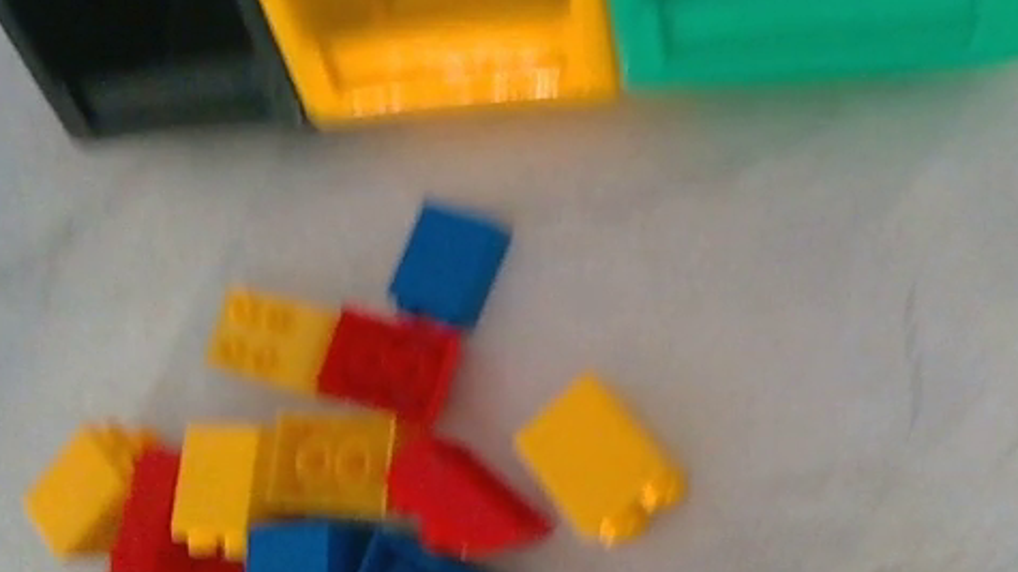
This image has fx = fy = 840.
Input: With y measured upward from the image's bottom edge, is the y of the blue lego @ (457, 247) less than the y of the yellow lego @ (599, 465)?
[a] no [b] yes
Output: a
Input: Suppose you tipped the photo onto its side so its top edge faced right. Which of the yellow lego @ (599, 465) or the blue lego @ (457, 247) would sit nearer the left edge?
[a] the yellow lego [b] the blue lego
Output: a
